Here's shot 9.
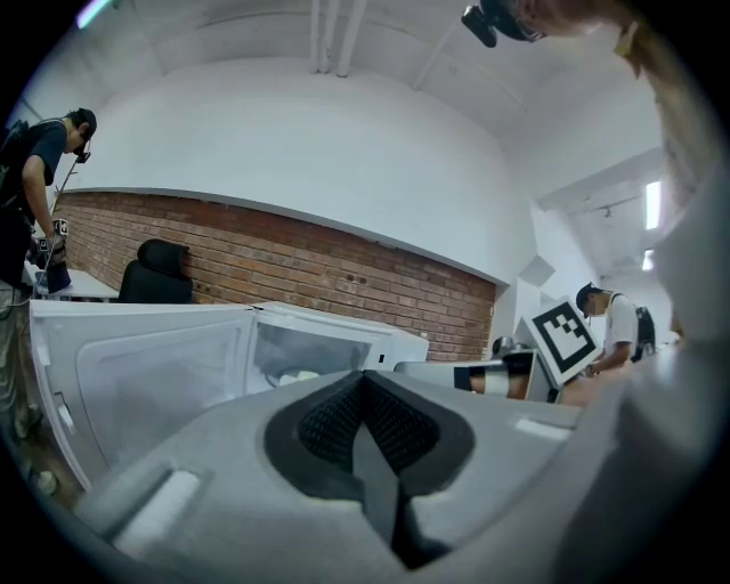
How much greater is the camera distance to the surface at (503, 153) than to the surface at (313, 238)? 0.368 m
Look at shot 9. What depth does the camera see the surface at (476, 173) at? 1.062 m
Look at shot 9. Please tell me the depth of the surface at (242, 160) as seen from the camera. 0.664 m
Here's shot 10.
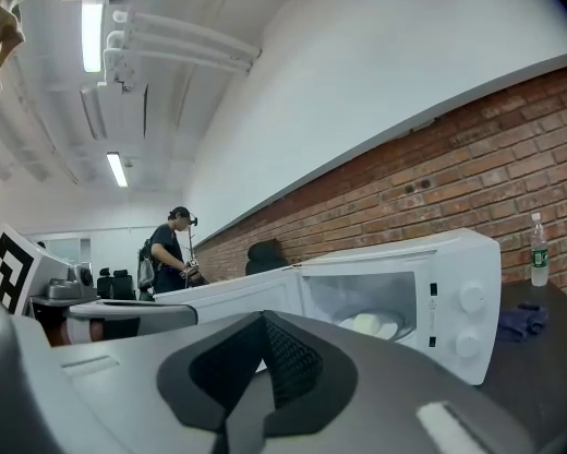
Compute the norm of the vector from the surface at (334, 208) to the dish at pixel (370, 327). 0.676 m
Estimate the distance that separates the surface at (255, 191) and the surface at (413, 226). 1.048 m
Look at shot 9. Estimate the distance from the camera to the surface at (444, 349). 1.045 m
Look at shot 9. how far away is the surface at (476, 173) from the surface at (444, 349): 1.354 m
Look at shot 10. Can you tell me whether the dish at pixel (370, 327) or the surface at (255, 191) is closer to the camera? the dish at pixel (370, 327)
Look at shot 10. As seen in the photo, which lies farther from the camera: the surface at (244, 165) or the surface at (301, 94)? the surface at (244, 165)
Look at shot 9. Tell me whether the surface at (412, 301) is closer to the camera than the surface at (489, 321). yep
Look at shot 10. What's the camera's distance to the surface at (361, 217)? 0.807 m
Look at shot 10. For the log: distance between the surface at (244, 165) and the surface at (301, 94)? 0.748 m
